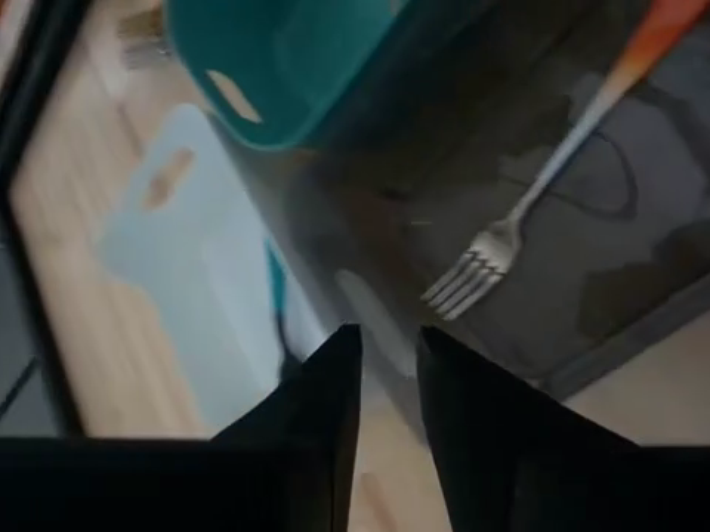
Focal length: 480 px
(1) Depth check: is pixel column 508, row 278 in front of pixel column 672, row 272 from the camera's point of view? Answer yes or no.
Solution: No
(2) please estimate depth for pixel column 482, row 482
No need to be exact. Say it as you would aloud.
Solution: Sixty-nine millimetres
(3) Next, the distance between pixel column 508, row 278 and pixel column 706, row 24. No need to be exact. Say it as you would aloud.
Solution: One hundred twenty-seven millimetres
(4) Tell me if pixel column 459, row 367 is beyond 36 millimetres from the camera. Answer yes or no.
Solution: Yes
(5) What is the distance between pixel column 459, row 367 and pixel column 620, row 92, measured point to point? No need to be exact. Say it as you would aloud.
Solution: One hundred seventy-six millimetres
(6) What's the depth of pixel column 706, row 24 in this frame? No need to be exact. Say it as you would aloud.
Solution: One hundred eighty-seven millimetres
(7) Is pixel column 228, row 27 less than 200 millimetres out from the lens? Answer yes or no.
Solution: No
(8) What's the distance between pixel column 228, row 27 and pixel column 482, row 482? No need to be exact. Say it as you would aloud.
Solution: Three hundred four millimetres
